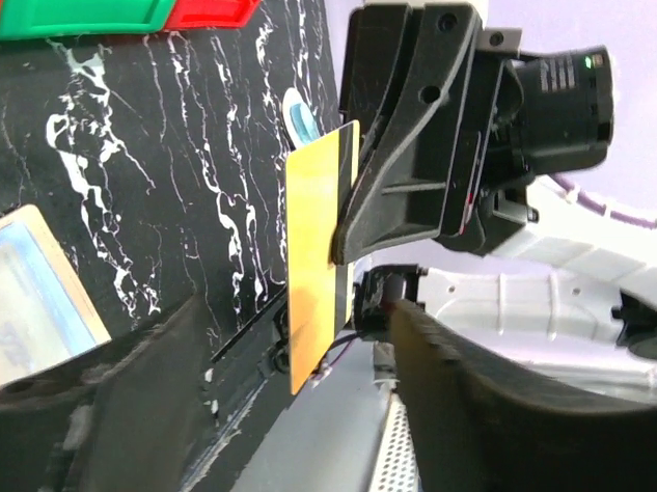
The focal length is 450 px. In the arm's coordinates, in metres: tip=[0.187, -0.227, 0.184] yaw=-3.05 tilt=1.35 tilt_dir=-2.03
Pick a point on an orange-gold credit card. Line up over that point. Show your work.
Orange-gold credit card: pixel (321, 164)
Going straight down, the gripper lands at: (295, 300)
Offset right in the image ≈ -0.009 m (measured in the arm's xy plane; from this camera angle, the point appears right of the landing spot)
Offset up in the image ≈ 0.043 m
Image right, in the arm's axes = (cos(yaw), sin(yaw)) = (cos(-3.05), sin(-3.05)) = (-0.996, -0.091)
Image up, in the arm's axes = (-sin(yaw), cos(yaw)) = (0.091, -0.996)
Move = offset right × image right + offset up × image up = -0.009 × (-0.996, -0.091) + 0.043 × (0.091, -0.996) = (0.013, -0.042) m
Goal = tip + move = (0.187, -0.227) + (0.013, -0.042) = (0.200, -0.269) m
Length of the move = √(0.013² + (-0.042)²) = 0.044 m
Lined up before the move (within 0.02 m)? 0.044 ≥ 0.02, so no
